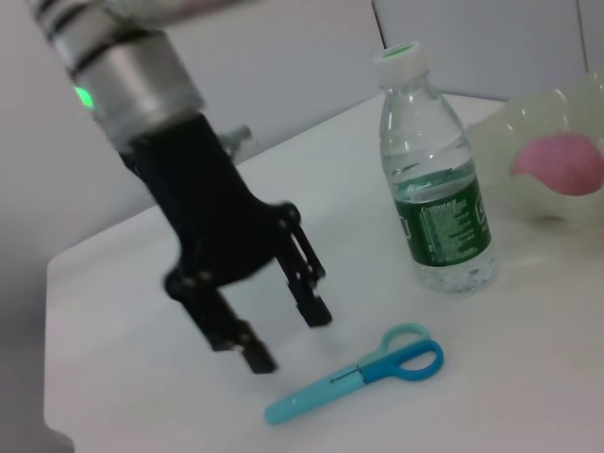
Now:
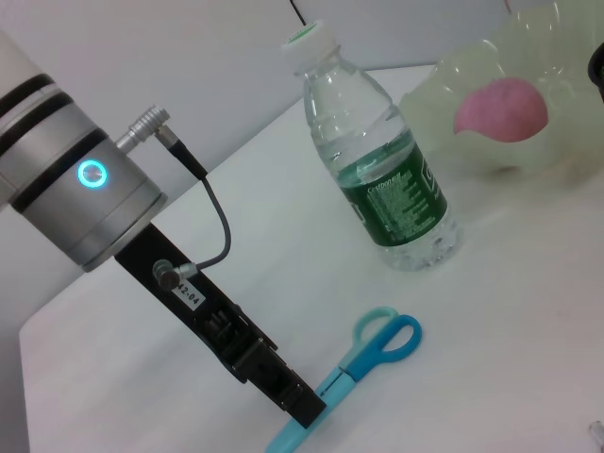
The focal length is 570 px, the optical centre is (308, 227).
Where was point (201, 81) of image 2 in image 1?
[270, 66]
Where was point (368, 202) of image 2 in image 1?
[418, 220]
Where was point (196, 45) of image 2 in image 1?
[274, 31]
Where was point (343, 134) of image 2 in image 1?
[411, 151]
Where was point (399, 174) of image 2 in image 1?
[455, 200]
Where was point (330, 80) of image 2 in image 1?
[411, 99]
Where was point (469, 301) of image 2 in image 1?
[493, 334]
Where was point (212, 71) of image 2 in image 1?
[283, 58]
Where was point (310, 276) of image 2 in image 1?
[342, 276]
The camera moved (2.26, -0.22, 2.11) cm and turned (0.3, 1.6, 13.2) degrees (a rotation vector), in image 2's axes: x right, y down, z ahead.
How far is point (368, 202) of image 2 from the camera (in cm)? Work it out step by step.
In image 1: (418, 220)
Lens distortion: small
With the camera's turn undone = (418, 220) rotated by (-0.3, -1.6, -13.2) degrees = (398, 200)
Shift in x = 398 - 368 = 30 px
Pixels from centre = 398 - 308 = 90 px
Depth = (focal length * move right - pixels from centre * move ahead) / shift = (570 * 2.26 - 90 * 2.11) / 30 = (1288.2 - 189.9) / 30 = 1098.3 / 30 = 36.6 cm
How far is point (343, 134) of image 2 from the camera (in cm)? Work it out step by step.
In image 1: (411, 151)
Lens distortion: small
With the camera's turn undone = (411, 151) rotated by (-0.3, -1.6, -13.2) degrees = (375, 135)
Shift in x = 375 - 343 = 32 px
Pixels from centre = 375 - 308 = 67 px
Depth = (focal length * move right - pixels from centre * move ahead) / shift = (570 * 2.26 - 67 * 2.11) / 32 = (1288.2 - 141.37) / 32 = 1146.83 / 32 = 35.8 cm
